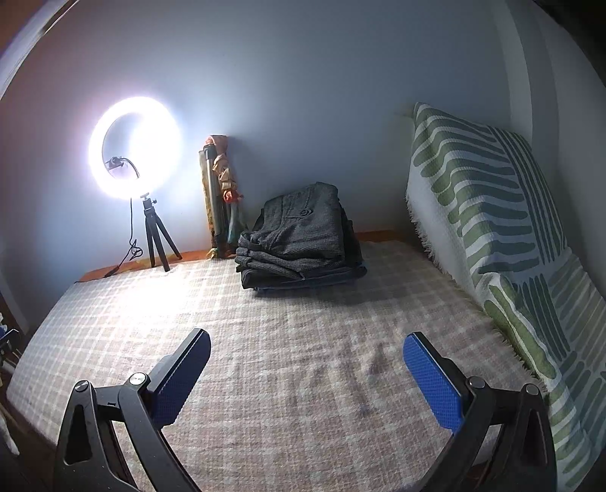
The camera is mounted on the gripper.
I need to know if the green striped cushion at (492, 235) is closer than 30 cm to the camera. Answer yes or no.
no
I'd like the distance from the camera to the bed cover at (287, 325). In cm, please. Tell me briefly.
About 37.9 cm.
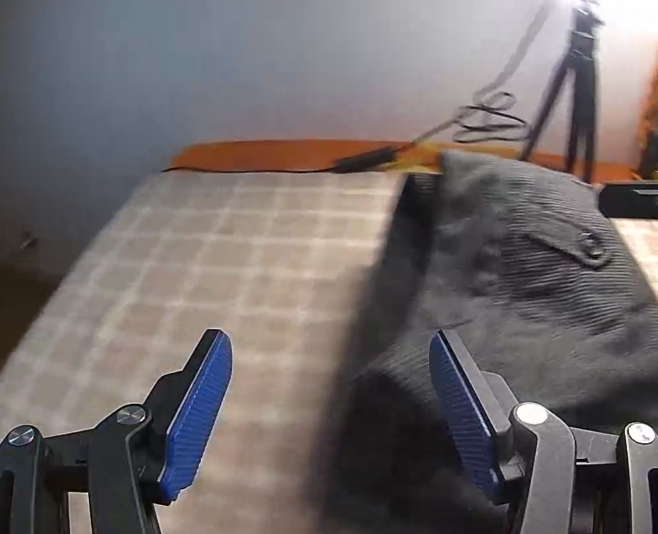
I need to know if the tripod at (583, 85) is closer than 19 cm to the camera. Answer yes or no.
no
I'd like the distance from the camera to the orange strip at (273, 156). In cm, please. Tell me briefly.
About 45.8 cm.
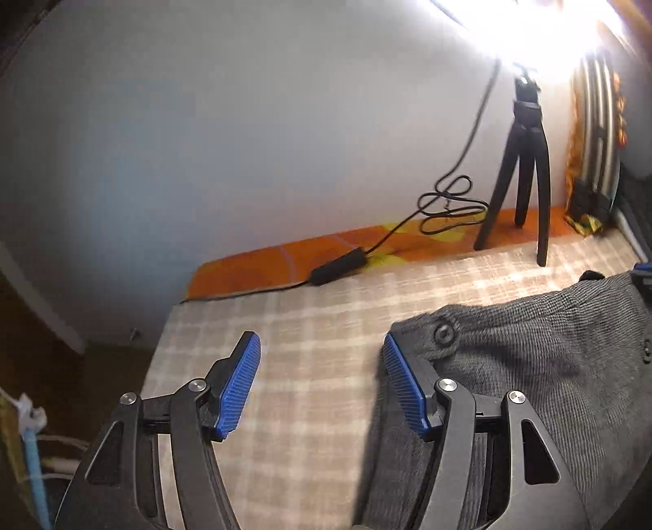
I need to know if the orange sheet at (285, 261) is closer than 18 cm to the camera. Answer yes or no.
no
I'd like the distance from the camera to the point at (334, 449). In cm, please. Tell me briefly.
About 16.0 cm.
